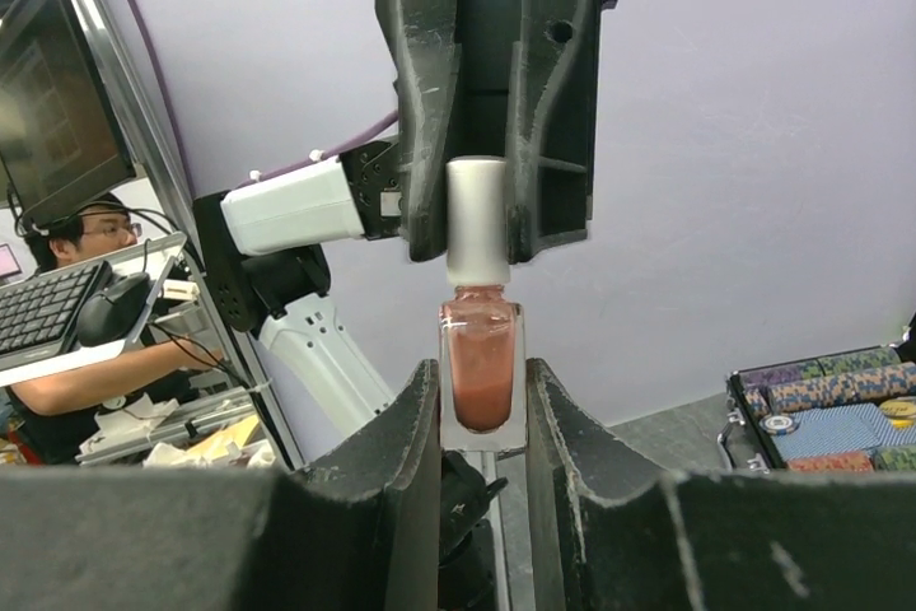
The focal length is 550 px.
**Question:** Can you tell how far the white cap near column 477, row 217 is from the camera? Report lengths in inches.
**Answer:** Looks like 5.0 in.

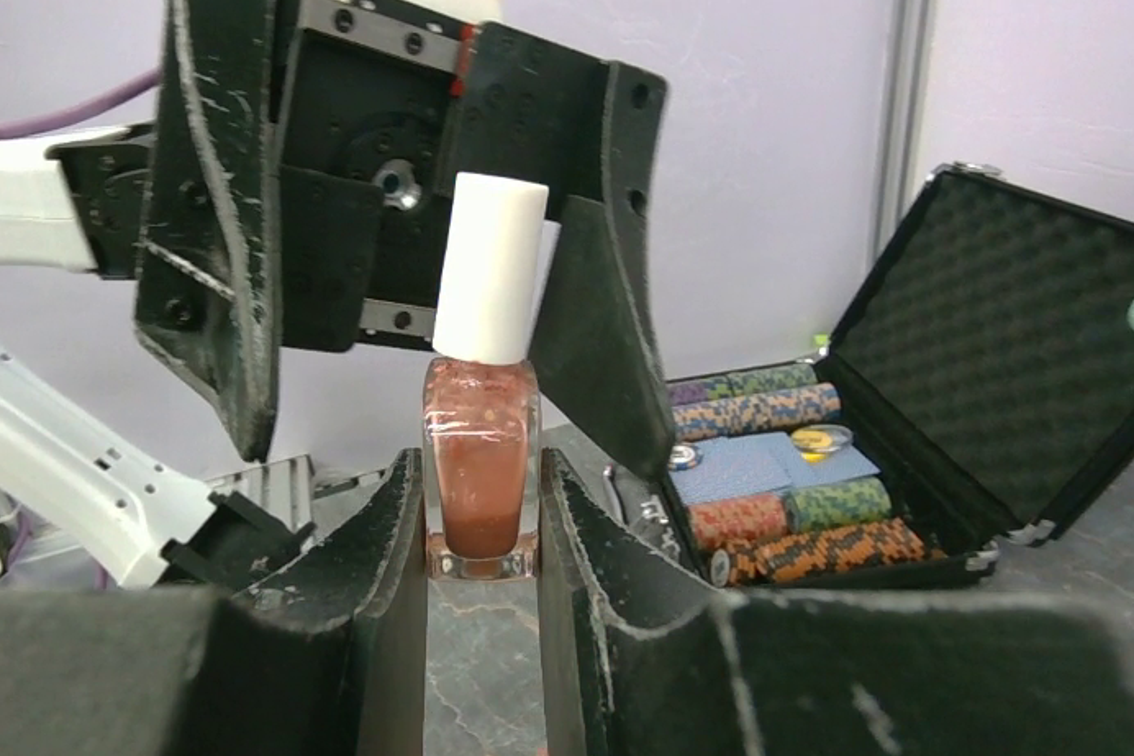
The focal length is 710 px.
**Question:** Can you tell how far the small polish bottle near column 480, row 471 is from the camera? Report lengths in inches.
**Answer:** Looks like 4.6 in.

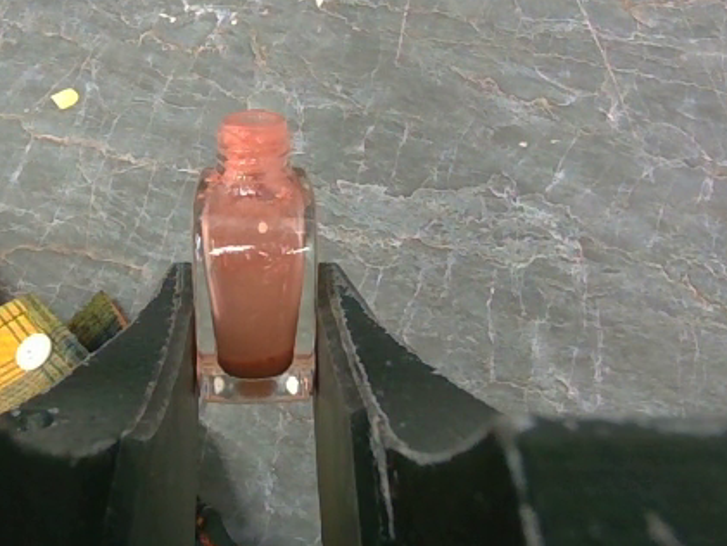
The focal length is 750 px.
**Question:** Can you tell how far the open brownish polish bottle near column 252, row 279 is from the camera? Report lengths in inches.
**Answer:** Looks like 4.7 in.

